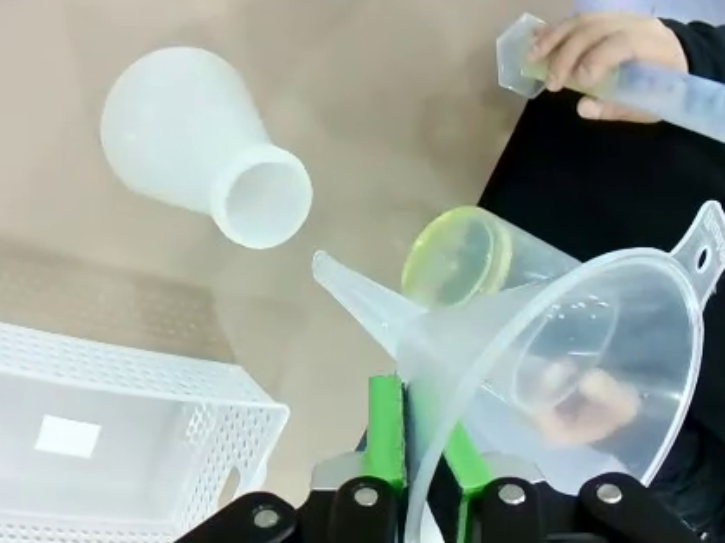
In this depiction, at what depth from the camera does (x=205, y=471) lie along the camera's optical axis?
1.753 feet

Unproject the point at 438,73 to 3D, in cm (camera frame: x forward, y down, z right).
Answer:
(49.8, -16.4, 6.2)

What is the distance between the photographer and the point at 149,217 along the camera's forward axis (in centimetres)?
42.5

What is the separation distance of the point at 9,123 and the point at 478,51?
0.373m

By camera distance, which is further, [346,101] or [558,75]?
[346,101]

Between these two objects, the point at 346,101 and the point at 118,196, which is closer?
the point at 118,196

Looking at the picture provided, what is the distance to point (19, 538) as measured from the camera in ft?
1.477

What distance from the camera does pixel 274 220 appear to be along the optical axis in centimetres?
29.1

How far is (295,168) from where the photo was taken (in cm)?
28.4

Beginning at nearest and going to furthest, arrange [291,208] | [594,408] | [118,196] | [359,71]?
1. [594,408]
2. [291,208]
3. [118,196]
4. [359,71]

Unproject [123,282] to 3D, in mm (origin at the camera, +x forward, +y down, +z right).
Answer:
(434, 8, -173)

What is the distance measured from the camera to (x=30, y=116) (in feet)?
1.157

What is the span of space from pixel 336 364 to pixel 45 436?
26.8 cm

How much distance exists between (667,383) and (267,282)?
1.238 feet

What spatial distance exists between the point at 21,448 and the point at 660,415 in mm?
465

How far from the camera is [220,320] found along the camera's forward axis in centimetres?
49.2

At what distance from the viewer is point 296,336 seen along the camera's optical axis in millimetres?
539
